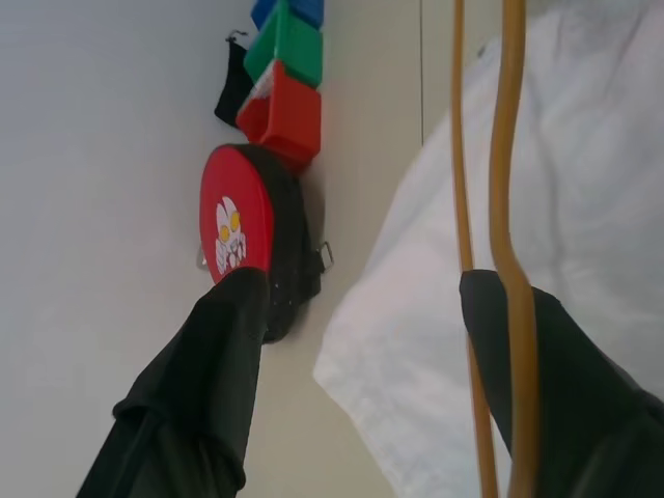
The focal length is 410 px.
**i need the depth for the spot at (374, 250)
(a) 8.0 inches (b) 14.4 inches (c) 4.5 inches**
(b)

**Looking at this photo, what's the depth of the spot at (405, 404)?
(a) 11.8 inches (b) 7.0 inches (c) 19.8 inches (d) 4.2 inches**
(a)

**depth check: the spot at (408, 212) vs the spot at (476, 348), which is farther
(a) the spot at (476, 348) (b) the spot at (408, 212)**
(b)

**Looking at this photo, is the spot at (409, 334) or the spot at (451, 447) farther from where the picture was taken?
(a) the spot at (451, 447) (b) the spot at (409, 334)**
(b)

